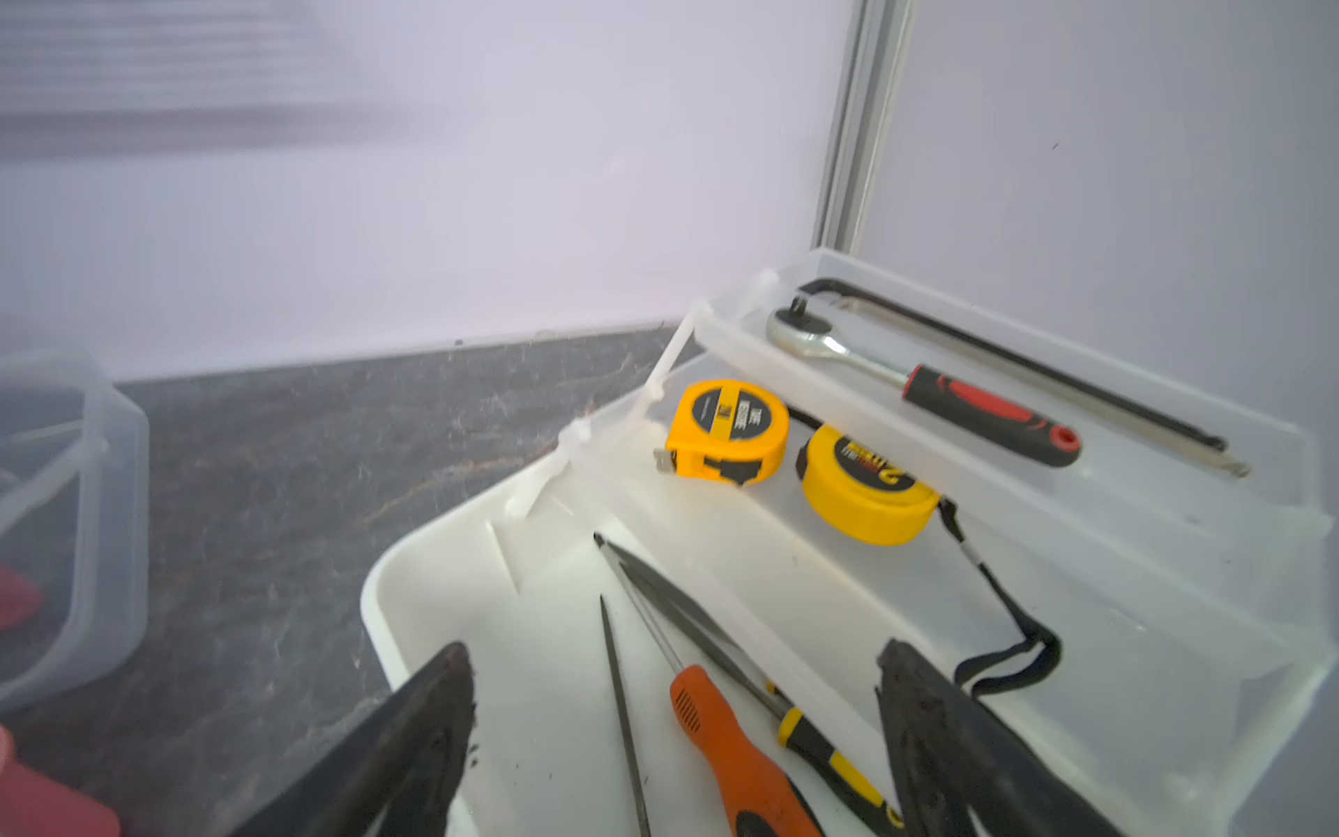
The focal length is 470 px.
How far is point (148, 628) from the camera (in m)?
0.255
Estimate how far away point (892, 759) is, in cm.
9.0
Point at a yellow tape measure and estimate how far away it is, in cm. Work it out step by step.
Pixel: (732, 423)
Opposite edges: (672, 422), (786, 440)
Span in the image = √((786 - 672)² + (440 - 422)²) = 115 px
True span ≈ 5.6 cm
Depth = focal length · true span / span in the image = 470 · 5.6 / 115 = 22.9 cm
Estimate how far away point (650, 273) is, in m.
0.446
